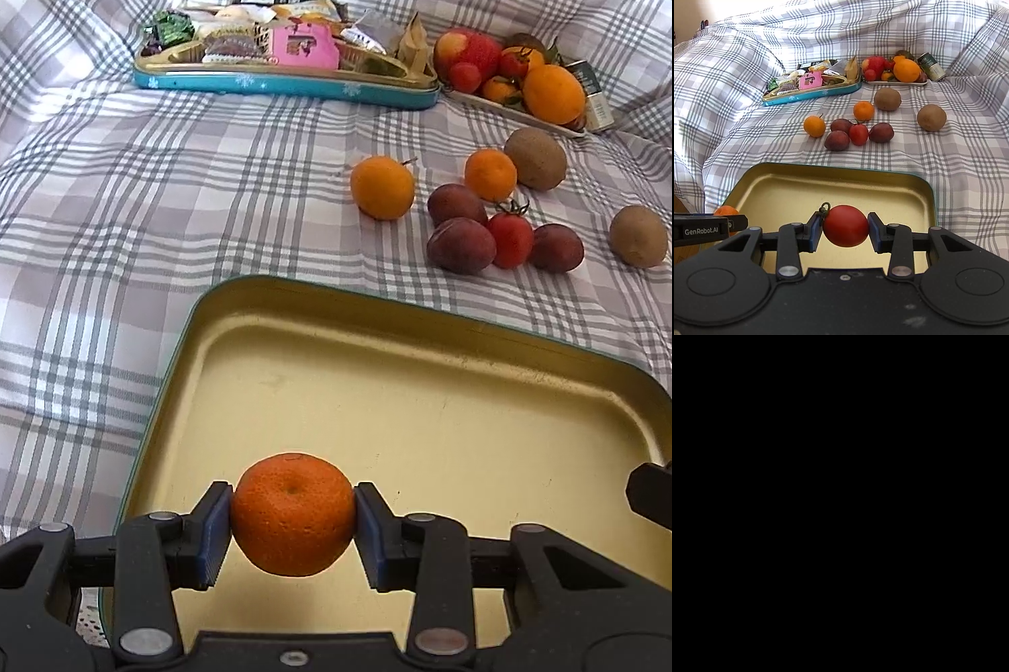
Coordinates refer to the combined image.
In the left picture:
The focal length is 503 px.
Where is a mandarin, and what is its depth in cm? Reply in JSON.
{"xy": [293, 513], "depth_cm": 12.5}
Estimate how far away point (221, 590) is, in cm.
20.1
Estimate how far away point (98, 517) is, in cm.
23.0
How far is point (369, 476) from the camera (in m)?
0.24
